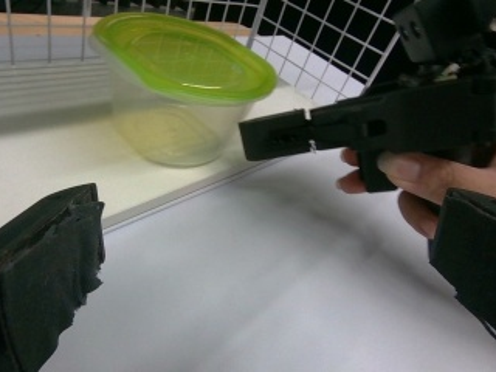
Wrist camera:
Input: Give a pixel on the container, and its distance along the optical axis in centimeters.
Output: 183,86, 17 centimetres
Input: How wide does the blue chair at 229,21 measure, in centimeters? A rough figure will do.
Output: no blue chair in this image
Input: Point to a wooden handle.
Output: not found
